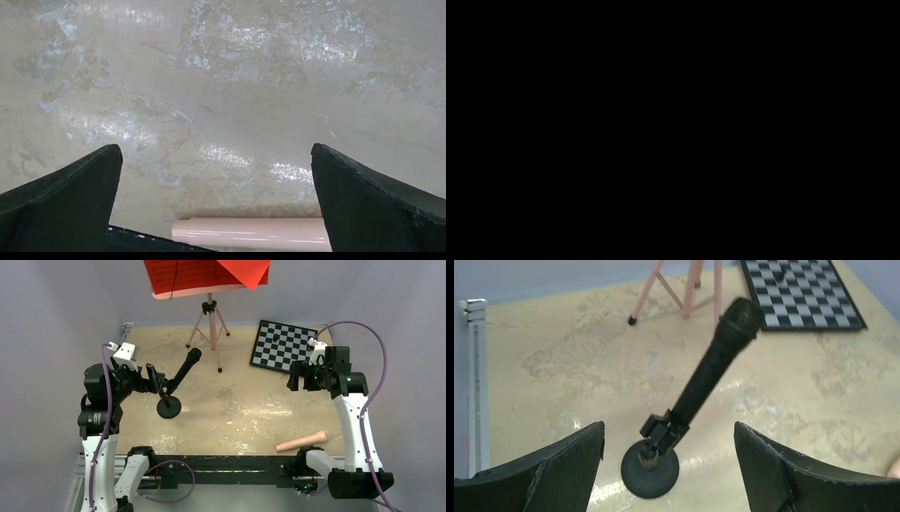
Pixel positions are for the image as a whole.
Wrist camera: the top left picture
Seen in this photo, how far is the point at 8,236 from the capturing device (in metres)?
0.069

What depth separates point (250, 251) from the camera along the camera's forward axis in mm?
411

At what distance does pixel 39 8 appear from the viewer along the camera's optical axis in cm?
38.1

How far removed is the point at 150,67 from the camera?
0.378 m

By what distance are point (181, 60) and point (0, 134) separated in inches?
10.41

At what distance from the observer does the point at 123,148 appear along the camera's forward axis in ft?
1.332

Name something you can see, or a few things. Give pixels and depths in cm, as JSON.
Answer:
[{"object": "pink tube", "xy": [246, 231], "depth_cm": 37.7}]

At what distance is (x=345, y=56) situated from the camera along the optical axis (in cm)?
34.5

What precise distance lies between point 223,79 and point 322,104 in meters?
0.111

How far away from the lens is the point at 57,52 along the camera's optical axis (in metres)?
0.391

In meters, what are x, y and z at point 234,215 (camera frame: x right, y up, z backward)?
(0.013, -0.107, -0.405)

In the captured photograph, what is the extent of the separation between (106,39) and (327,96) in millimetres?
259

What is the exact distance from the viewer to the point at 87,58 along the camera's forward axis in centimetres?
38.6

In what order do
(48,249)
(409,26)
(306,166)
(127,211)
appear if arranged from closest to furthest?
(48,249), (409,26), (306,166), (127,211)

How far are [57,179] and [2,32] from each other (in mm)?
393

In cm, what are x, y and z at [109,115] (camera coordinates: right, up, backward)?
(-13.8, 1.3, -39.9)

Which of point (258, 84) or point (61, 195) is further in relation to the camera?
point (258, 84)

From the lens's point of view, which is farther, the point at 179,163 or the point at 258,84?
the point at 179,163
